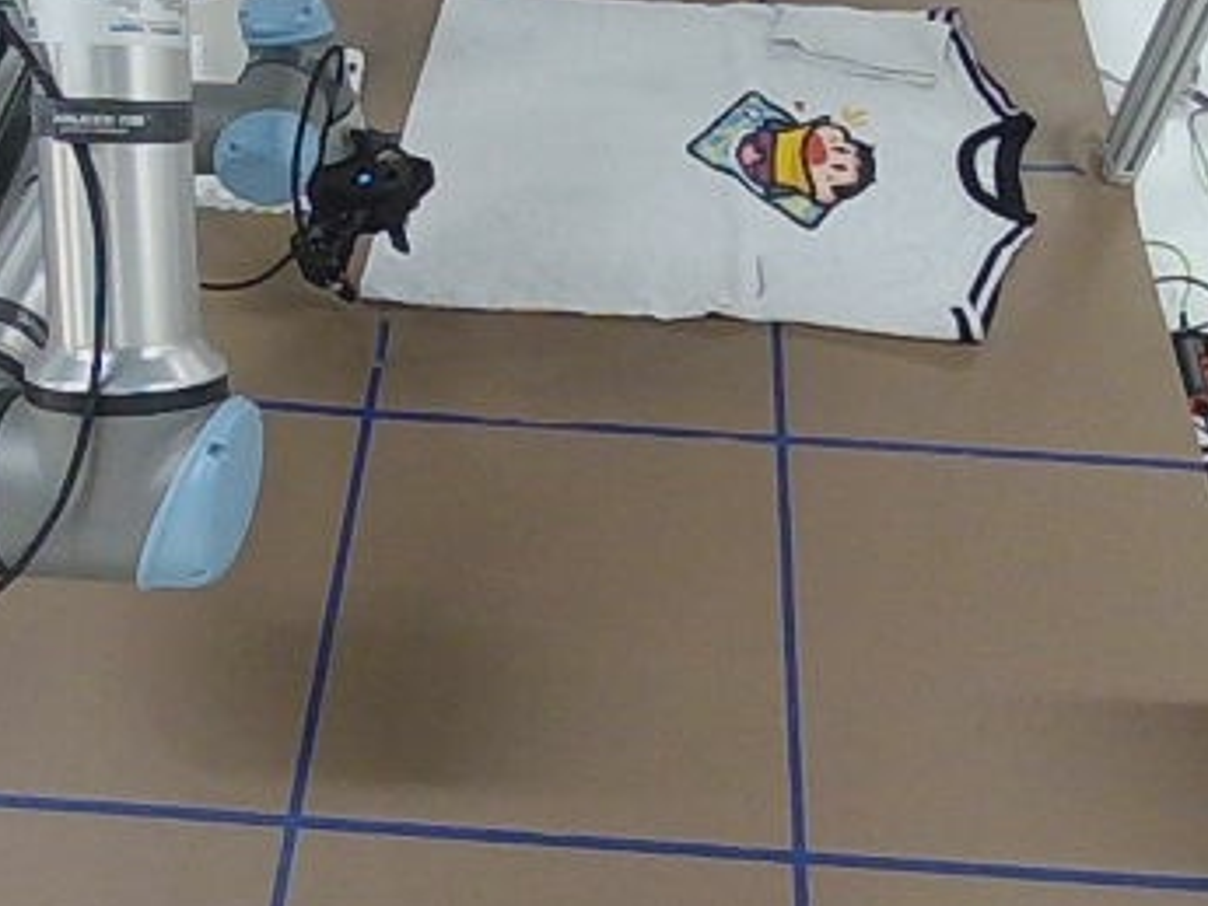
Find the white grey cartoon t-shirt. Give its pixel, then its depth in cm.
(565, 148), 146.6 cm
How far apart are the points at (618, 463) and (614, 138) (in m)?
0.45
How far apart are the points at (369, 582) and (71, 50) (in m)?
0.58
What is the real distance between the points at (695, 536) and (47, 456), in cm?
61.5
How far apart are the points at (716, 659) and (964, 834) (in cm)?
23.8
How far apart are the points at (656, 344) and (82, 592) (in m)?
0.59
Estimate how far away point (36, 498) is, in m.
0.73
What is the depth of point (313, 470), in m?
1.22
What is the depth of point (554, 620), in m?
1.12
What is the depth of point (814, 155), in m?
1.46
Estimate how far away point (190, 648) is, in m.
1.11
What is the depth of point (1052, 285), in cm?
135.4
